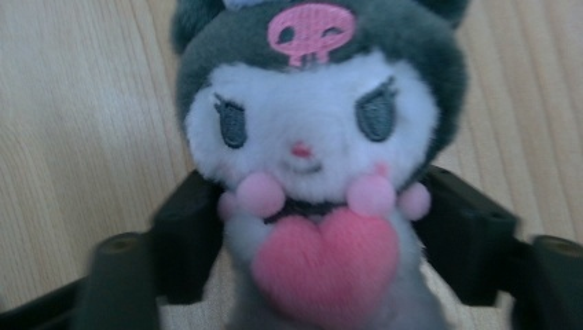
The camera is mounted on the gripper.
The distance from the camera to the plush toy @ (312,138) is 60 millimeters.
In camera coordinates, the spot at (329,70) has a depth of 59 millimeters.
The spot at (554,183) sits 112 millimeters from the camera.
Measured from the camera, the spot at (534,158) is 112 millimeters away.
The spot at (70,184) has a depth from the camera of 113 millimeters.
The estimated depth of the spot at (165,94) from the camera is 112 millimeters.
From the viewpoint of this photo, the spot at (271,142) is 63 millimeters away.
